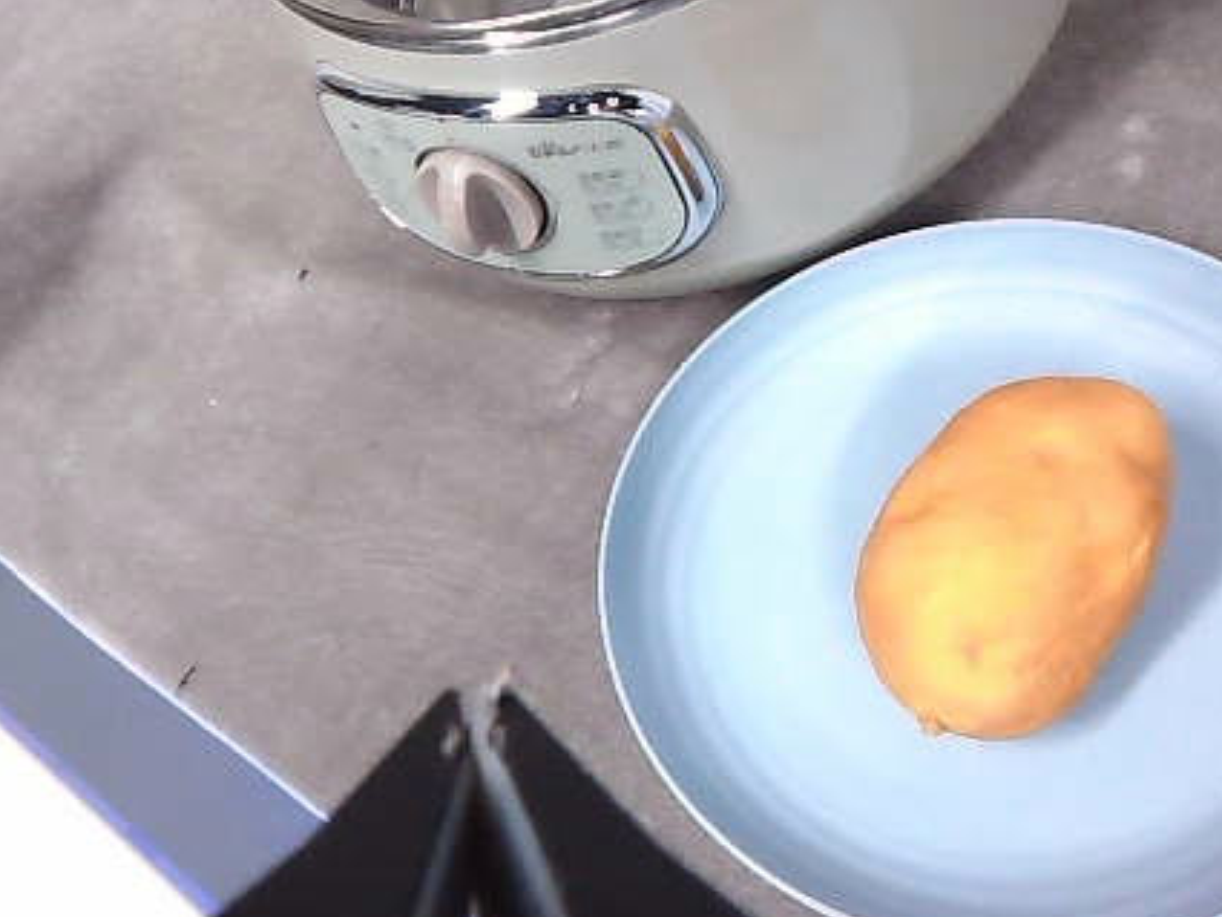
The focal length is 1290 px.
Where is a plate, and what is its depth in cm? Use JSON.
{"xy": [1108, 835], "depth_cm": 31.1}
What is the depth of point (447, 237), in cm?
39.0
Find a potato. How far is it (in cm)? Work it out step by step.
Position in the image: (1013, 547)
Edges: (915, 711), (1117, 383)
Span in pixels = sqrt((1117 - 915)**2 + (711 - 383)**2) = 385 px
Actual span ~ 9.1 cm
Depth = focal length * actual span / span in pixels = 1290 * 9.1 / 385 = 30.5 cm
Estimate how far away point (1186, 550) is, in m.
0.332
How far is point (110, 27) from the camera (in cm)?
60.7
